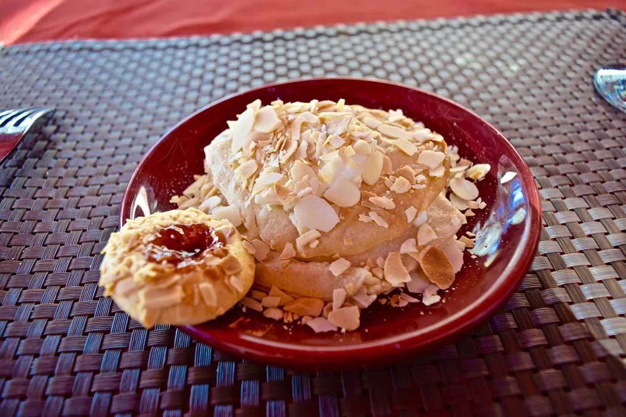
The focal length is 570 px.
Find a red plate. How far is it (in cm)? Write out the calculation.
Location: (379, 319)
Opposite edges: (123, 200), (533, 250)
Apparent span = √((533 - 123)² + (250 - 200)²) = 413 px
Real span ≈ 15.6 cm
Distance from the camera = focal length · real span / apparent span = 570 · 15.6 / 413 = 21.5 cm
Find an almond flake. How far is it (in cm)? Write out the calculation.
Location: (315, 213)
Opposite edges: (295, 205), (338, 222)
Apparent span = √((338 - 295)² + (222 - 205)²) = 46 px
Real span ≈ 1.7 cm
Distance from the camera = focal length · real span / apparent span = 570 · 1.7 / 46 = 21.1 cm
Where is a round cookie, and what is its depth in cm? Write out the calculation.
Location: (176, 267)
Opposite edges: (100, 270), (254, 265)
Apparent span = √((254 - 100)² + (270 - 265)²) = 154 px
Real span ≈ 5.2 cm
Distance from the camera = focal length · real span / apparent span = 570 · 5.2 / 154 = 19.2 cm
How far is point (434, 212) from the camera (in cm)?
23.1
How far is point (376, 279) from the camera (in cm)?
20.8
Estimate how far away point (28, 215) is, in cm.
26.8
